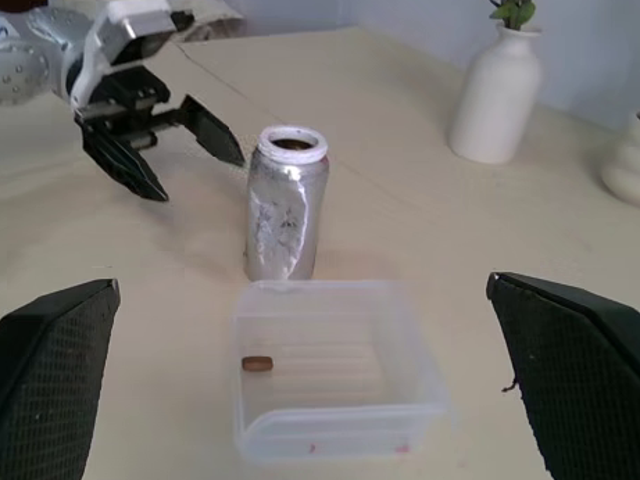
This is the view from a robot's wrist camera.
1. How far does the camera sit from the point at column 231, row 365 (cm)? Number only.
32.4
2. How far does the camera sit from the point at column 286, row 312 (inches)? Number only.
13.7
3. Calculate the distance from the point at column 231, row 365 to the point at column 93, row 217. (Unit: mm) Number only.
191
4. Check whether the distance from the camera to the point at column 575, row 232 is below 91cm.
yes
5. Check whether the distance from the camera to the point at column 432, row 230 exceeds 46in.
no
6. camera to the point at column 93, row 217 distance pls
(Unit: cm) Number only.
42.8
